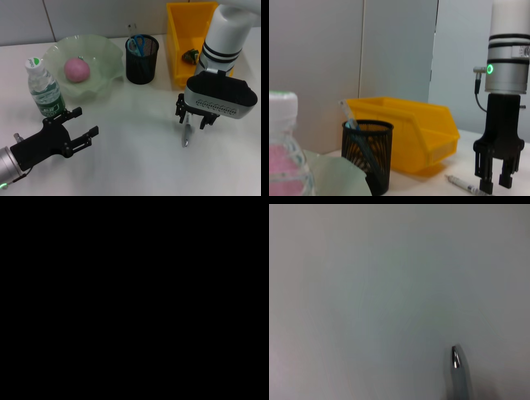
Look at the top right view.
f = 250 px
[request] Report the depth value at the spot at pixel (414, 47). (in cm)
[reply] That's 81.5 cm.
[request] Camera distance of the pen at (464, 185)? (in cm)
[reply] About 42.2 cm.
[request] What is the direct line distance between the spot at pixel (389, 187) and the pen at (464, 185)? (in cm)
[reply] ~12.6 cm
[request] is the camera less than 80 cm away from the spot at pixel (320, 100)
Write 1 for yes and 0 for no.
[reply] 1
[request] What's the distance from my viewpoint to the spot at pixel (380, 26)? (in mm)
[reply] I'd estimate 653 mm.
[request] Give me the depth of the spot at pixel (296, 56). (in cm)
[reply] Maybe 46.1 cm.
